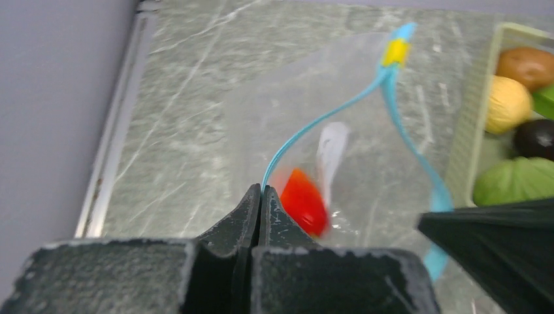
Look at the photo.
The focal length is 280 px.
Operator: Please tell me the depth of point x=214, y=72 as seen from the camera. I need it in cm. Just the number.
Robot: 47.1
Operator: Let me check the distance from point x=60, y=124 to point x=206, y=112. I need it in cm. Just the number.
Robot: 20.0
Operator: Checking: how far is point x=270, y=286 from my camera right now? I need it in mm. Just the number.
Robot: 31
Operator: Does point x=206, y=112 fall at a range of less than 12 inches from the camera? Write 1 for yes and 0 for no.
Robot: 0
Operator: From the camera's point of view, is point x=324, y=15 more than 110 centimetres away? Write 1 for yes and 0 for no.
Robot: 0
